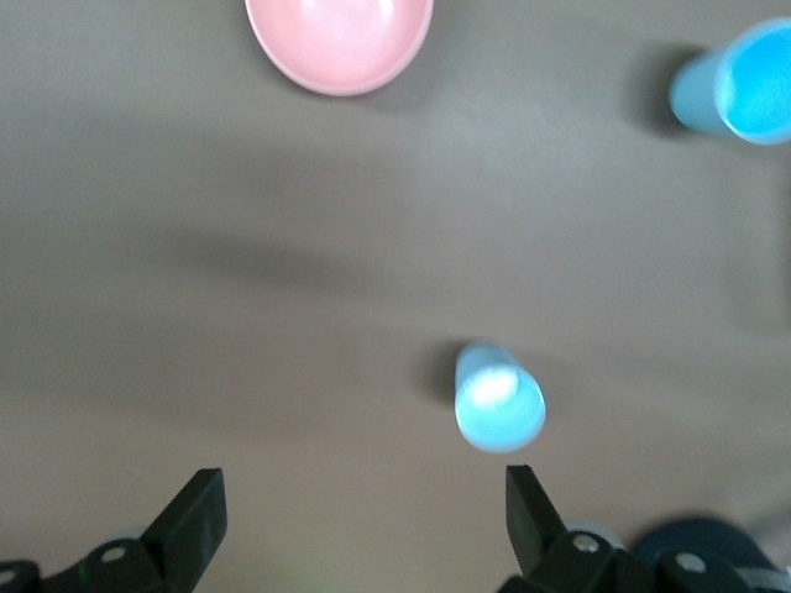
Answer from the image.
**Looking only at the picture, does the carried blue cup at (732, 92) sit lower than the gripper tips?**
Nope

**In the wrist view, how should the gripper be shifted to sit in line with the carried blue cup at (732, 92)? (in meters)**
Right by 0.30 m, then up by 0.21 m

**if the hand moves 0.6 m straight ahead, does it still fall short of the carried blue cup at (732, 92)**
Nope

